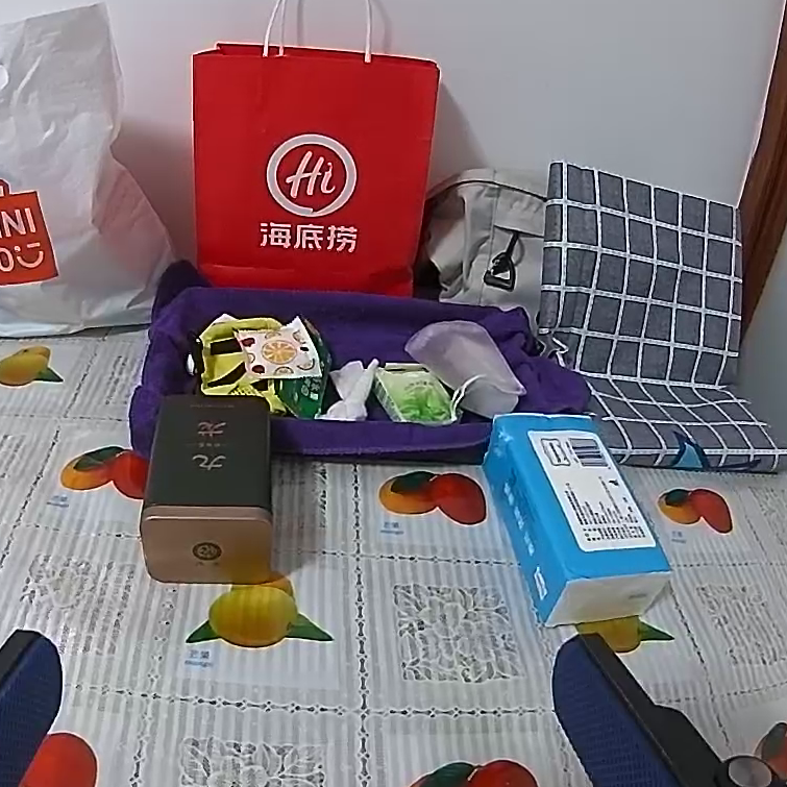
Which side of the photo is the white plastic bag at (25, 187) on, left or right? Format: JSON

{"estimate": "left"}

Of the right or left border of the picture, which does the white plastic bag at (25, 187) sit nearer to? Format: JSON

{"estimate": "left"}

Say someone nudges the dark tin box at (205, 501) straight toward the middle of the picture. Would it slide right or left? Format: JSON

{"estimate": "right"}

